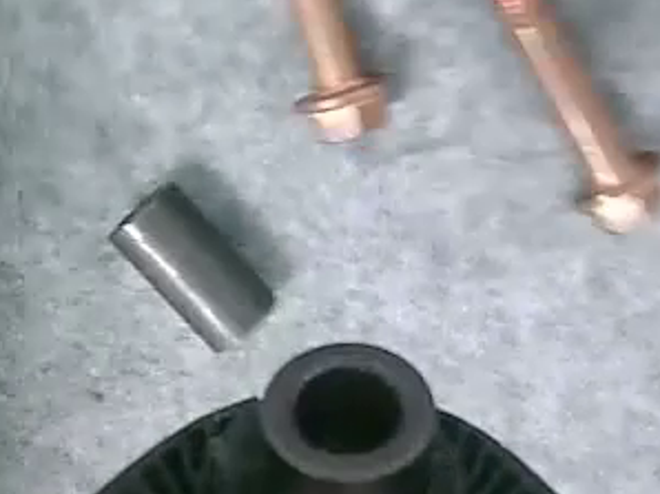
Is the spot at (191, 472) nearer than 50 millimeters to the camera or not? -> no
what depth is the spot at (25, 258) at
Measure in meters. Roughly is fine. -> Estimated at 0.23 meters.
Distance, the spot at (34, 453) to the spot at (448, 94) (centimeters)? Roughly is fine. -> roughly 13 centimeters
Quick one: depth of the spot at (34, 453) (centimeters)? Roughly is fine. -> Estimated at 25 centimeters.
